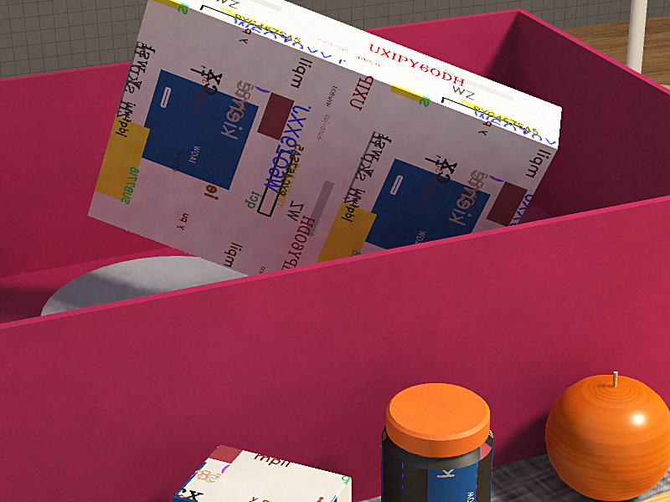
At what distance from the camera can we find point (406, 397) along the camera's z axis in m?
0.836

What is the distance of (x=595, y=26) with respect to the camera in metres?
4.495

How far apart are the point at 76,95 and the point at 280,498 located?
48.0cm

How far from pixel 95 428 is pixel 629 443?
315 mm

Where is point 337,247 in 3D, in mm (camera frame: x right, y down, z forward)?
(2, -3, 1032)

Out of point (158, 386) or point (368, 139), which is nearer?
point (158, 386)

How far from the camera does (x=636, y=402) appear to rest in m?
0.880

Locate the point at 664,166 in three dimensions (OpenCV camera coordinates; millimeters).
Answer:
(250, -64, 1101)

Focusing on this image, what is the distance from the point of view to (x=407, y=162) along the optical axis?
978 mm

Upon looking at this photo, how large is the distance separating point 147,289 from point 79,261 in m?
0.090

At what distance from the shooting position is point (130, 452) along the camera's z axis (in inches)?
32.72

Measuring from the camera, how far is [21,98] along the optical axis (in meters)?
1.132

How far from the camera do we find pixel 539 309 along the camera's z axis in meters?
0.904

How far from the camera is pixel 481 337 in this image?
0.895 meters

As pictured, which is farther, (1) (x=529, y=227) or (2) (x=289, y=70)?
(2) (x=289, y=70)

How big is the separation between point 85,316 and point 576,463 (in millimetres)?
312

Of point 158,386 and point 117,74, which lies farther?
point 117,74
